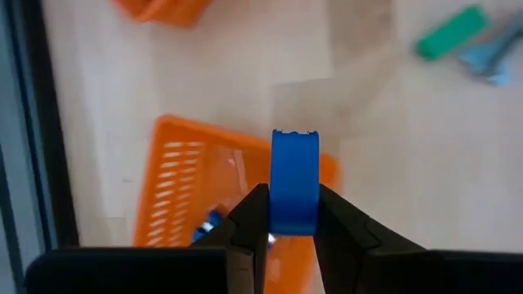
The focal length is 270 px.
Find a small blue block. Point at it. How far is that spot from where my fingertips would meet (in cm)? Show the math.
Where the fingertips would meet: at (288, 195), depth ≈ 11.0 cm
Small blue block: at (295, 184), depth ≈ 8.8 cm
Forward = object depth − fingertip depth = 8.8 − 11.0 = -2.2 cm
Right of the fingertips ≈ 0.0 cm
Down from the fingertips ≈ -0.8 cm
Total distance = √(forward² + right² + down²) = √((-2.2)² + 0.0² + (-0.8)²) = 2.3 cm
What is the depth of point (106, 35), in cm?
22.4
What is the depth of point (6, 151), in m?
0.233
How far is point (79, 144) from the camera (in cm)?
23.5
